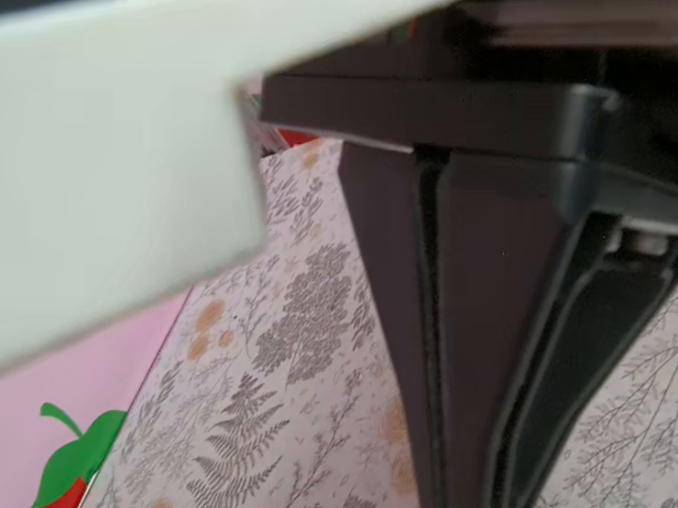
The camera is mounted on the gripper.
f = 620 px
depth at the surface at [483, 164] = 84 millimetres.
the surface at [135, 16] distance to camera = 40 millimetres.
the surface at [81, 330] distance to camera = 44 millimetres.
